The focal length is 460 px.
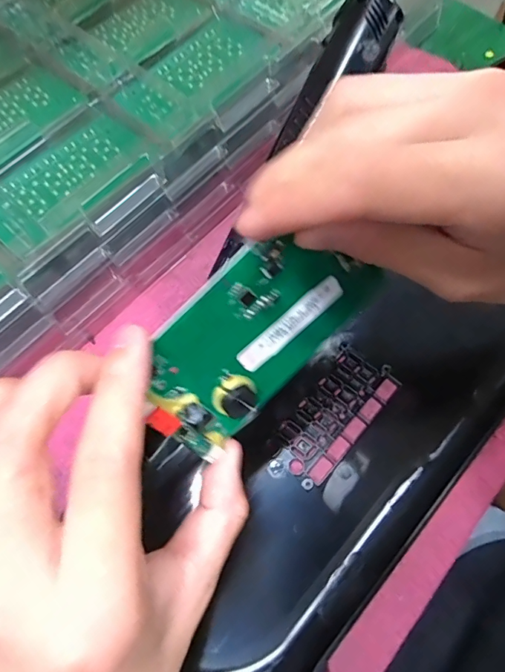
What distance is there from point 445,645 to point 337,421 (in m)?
0.236

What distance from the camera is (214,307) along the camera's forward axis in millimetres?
160

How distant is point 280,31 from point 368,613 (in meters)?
0.366

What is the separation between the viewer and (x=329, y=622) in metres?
0.232

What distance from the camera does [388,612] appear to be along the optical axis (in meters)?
0.238

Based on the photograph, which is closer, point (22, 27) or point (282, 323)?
point (282, 323)

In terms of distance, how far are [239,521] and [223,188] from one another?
0.751 feet

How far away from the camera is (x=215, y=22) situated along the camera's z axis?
329 millimetres

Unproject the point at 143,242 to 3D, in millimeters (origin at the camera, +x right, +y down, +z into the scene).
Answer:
(-70, -60, 294)

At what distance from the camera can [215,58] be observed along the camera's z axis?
0.315m

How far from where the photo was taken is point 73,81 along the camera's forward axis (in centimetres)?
31.2

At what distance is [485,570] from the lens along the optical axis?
39.9 cm

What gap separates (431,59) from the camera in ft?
1.262

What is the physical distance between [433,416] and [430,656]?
8.55 inches

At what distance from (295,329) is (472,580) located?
0.345 meters

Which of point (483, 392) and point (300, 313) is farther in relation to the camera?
point (483, 392)

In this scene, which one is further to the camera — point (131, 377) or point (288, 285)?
point (288, 285)

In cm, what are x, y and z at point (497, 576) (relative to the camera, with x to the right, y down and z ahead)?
(21.0, 20.6, 39.4)

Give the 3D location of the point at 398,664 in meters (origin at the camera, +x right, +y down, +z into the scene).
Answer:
(0.113, 0.255, 0.357)

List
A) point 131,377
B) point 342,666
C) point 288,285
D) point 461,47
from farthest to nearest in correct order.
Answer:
point 461,47 > point 342,666 > point 288,285 > point 131,377

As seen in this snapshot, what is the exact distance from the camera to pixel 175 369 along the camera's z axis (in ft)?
0.548

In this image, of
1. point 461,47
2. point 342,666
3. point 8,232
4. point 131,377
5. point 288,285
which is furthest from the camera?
point 461,47

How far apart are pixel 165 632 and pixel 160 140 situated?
0.861 ft
